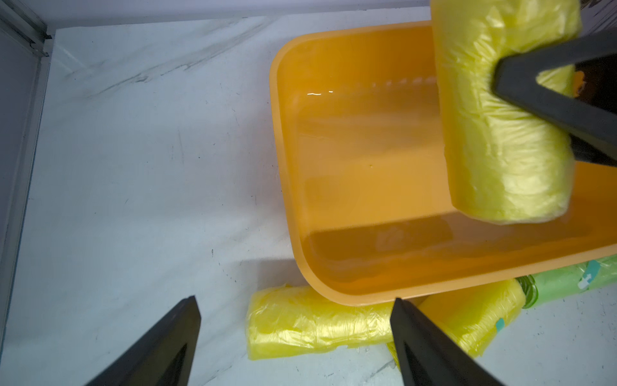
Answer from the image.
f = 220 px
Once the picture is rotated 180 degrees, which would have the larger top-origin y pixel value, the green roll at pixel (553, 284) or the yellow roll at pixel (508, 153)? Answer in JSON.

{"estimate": "the yellow roll"}

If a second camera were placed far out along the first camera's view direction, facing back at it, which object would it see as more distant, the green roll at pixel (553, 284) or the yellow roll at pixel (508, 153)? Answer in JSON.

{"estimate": "the yellow roll"}

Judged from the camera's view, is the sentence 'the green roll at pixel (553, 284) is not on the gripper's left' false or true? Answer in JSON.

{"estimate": "true"}

